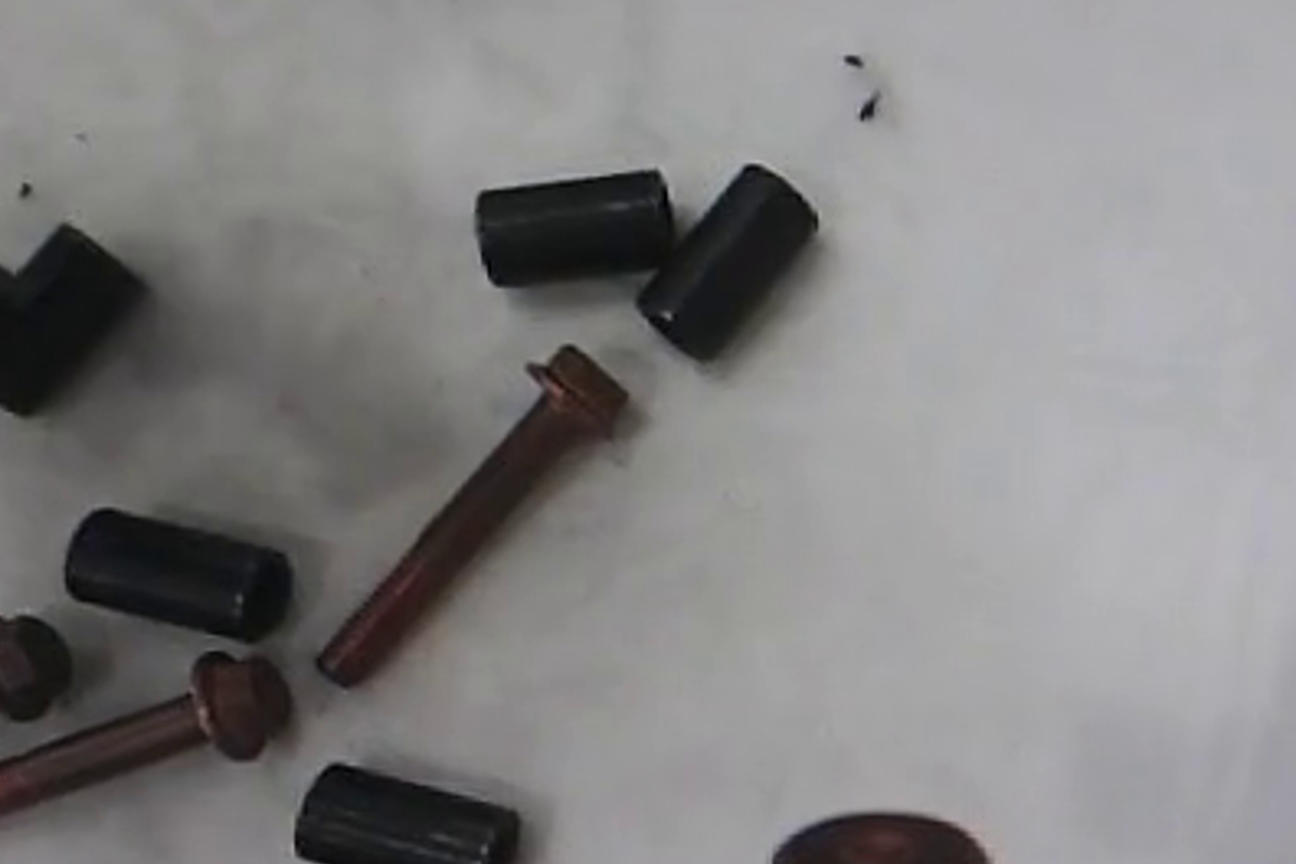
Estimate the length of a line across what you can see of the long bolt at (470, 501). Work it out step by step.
Real size ≈ 7.3 cm
Endpoints: (318, 659), (601, 368)
Size in pixels = √((601 - 318)² + (659 - 368)²) = 406 px
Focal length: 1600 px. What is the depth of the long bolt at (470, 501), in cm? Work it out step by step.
Depth = focal length · real size / size in pixels = 1600 · 7.3 / 406 = 28.8 cm
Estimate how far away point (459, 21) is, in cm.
30.4
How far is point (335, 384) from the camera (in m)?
0.30
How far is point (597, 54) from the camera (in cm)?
30.1
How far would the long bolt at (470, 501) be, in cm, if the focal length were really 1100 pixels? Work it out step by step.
Depth = focal length · real size / size in pixels = 1100 · 7.3 / 406 = 19.8 cm
